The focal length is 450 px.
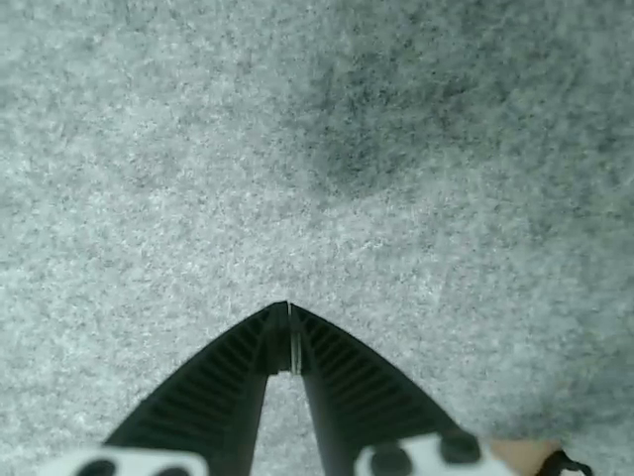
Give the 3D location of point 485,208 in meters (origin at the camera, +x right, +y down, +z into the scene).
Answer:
(0.063, -0.012, 0.167)

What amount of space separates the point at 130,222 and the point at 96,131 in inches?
1.33

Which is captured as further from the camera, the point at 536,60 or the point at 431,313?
the point at 431,313

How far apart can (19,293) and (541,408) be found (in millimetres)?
224

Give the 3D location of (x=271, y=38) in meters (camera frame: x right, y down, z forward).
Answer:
(-0.014, -0.064, 0.144)

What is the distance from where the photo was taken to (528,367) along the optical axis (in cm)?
19.2

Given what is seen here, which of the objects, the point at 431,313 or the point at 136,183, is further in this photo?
the point at 431,313

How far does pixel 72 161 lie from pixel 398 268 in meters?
0.125

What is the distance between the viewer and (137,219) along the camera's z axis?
16.6cm

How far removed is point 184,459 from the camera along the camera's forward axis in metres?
0.075

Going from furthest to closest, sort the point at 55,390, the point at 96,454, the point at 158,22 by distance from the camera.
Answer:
the point at 55,390, the point at 158,22, the point at 96,454

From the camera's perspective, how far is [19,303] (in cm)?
17.9

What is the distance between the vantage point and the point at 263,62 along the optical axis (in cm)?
14.6

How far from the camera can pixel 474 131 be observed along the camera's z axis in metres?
0.156

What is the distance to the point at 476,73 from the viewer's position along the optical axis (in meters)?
0.149

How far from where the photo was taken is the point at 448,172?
16.1 cm

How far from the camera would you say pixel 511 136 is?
15.7 cm

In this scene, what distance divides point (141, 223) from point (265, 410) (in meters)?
0.099

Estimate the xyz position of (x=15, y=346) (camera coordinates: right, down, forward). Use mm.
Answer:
(-126, 45, 187)

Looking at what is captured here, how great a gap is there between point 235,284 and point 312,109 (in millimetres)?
73

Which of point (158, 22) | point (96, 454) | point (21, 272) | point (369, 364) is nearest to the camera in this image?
point (96, 454)

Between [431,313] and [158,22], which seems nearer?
[158,22]

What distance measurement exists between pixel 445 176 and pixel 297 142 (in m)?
0.055
